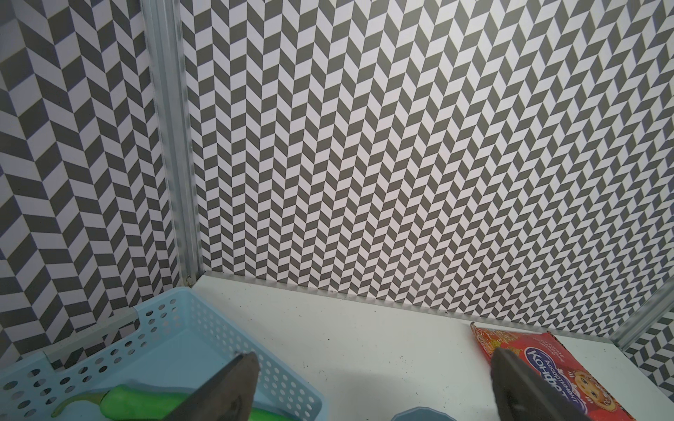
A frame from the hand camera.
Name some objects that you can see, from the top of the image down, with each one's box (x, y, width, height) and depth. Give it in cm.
blue plastic basket: [0, 288, 327, 133], 39.3 cm
red snack package: [471, 323, 163, 98], 51.2 cm
green chili pepper: [51, 385, 239, 36], 28.9 cm

